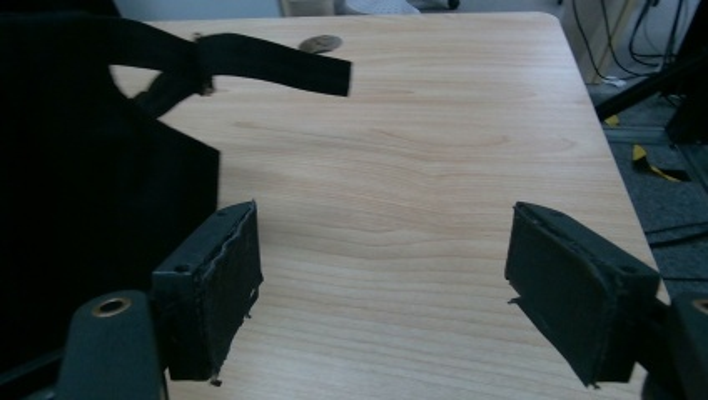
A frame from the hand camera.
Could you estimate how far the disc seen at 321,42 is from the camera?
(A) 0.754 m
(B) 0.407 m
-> (B)
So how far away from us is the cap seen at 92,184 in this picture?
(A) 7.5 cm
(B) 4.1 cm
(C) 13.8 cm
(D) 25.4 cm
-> (C)
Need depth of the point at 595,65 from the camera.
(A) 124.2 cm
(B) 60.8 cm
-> (A)
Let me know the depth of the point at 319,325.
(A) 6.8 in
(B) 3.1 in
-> (A)
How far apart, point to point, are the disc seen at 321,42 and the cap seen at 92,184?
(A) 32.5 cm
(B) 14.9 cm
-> (A)
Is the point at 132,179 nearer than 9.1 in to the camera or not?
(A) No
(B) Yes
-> (B)
